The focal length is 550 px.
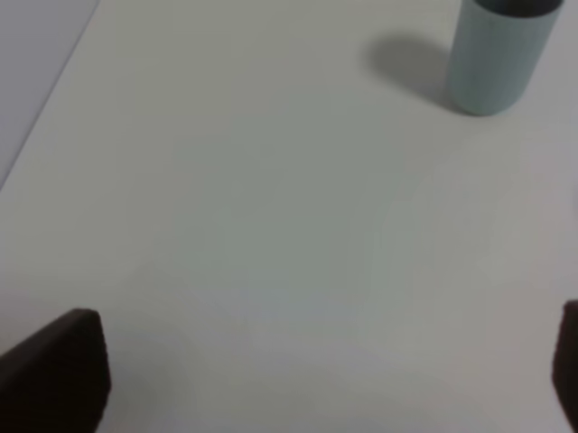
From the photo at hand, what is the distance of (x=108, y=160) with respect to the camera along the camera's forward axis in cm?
42.7

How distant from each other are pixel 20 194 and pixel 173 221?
12.1 centimetres

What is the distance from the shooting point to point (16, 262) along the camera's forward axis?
372 millimetres

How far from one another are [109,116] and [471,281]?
1.017 ft

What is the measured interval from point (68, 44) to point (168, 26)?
0.304 feet

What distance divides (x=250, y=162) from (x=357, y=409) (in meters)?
0.197

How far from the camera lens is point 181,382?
317 millimetres

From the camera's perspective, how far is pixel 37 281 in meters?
0.362

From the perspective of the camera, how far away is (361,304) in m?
0.340

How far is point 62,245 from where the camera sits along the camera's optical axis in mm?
380

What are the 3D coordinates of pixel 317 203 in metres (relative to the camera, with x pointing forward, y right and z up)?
(0.390, 0.021, 0.007)

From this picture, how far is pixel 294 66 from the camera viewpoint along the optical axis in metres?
0.480

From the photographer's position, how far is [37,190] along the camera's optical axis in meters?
0.411

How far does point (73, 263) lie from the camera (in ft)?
1.214

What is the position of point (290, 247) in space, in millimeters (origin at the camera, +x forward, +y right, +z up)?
(369, 2, -23)

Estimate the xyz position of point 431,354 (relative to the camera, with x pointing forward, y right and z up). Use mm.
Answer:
(318, 82, -82)

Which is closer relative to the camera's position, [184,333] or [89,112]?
[184,333]

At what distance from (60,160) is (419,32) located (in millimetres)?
324

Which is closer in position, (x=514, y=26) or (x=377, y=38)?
(x=514, y=26)

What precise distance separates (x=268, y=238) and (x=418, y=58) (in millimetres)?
220

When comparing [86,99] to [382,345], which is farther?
[86,99]
